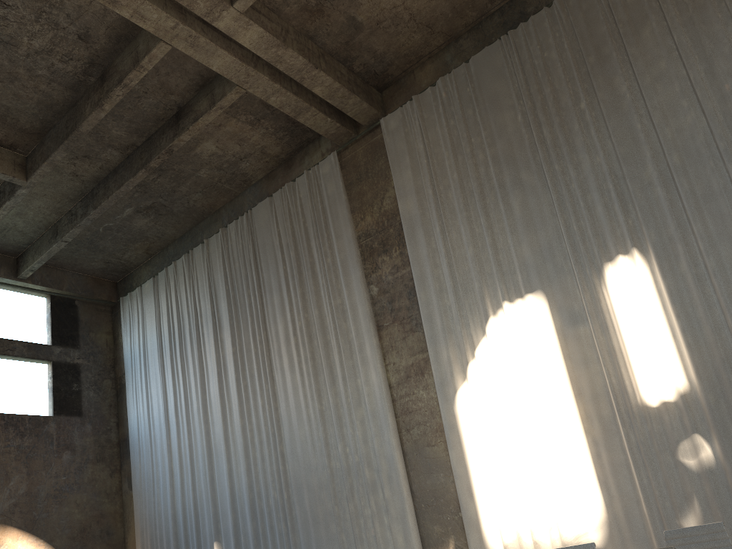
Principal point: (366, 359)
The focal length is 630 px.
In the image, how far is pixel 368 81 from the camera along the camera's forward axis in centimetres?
1144

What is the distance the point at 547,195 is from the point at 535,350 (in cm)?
230

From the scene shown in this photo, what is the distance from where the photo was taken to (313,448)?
11.4 m

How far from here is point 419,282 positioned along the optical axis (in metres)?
10.4

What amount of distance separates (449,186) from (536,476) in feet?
15.9

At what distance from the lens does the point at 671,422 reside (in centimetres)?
774

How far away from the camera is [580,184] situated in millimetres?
8889

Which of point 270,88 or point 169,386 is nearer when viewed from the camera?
point 270,88

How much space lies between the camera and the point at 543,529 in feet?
28.4

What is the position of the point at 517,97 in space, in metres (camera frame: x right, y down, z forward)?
(2.34, -4.05, 9.72)

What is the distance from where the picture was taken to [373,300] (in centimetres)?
1122

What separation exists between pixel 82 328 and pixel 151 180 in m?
5.04

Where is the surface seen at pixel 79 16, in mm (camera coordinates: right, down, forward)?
(-4176, -4998, 9163)

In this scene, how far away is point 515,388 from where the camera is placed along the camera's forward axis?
917 cm

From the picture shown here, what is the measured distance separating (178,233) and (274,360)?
16.2ft

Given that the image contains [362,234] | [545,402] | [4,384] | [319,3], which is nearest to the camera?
[545,402]

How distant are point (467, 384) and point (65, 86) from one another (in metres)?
8.15

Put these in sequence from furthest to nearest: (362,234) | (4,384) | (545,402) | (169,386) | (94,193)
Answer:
(4,384) > (169,386) > (94,193) > (362,234) > (545,402)

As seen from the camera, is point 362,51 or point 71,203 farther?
point 71,203

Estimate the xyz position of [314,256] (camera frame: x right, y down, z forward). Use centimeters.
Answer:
(-100, -198, 1212)

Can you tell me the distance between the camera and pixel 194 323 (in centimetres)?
1413

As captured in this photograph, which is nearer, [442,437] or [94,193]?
[442,437]

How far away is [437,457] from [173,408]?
697cm
